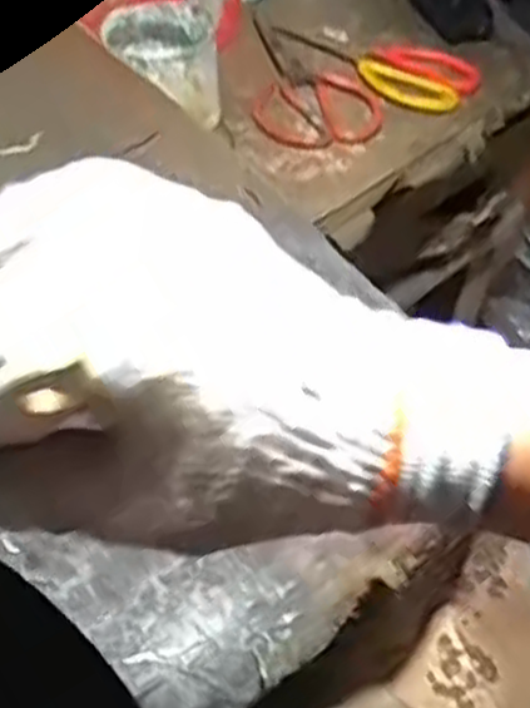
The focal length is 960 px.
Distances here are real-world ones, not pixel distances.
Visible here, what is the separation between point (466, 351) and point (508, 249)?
3.356 ft

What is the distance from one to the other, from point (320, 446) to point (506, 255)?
1.08m

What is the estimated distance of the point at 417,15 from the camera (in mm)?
1000

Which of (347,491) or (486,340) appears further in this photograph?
(486,340)

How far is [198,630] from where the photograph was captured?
0.45 m

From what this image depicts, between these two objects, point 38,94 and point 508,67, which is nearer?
point 38,94

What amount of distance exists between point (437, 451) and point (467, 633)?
1.243 feet

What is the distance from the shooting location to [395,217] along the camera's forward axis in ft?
3.20

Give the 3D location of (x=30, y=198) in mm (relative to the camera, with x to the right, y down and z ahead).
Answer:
(-67, -44, 288)

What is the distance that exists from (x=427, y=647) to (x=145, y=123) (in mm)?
432

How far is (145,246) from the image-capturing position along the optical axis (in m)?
0.27

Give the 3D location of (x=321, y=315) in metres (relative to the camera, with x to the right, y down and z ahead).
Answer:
(0.016, -0.011, 0.278)

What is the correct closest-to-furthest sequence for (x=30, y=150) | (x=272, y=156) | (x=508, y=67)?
(x=30, y=150), (x=272, y=156), (x=508, y=67)

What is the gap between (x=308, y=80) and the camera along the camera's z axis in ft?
2.91

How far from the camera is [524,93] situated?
3.076ft

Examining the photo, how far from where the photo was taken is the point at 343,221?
2.536 ft

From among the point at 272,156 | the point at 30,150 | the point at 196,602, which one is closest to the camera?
the point at 196,602

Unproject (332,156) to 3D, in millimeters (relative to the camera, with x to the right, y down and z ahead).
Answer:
(57, -162, 811)

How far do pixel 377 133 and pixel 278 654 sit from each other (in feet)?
1.69

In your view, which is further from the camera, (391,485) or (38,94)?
(38,94)

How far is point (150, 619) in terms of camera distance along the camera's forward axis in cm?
45.1

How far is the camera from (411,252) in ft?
3.32

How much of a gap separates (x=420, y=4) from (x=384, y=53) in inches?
5.03
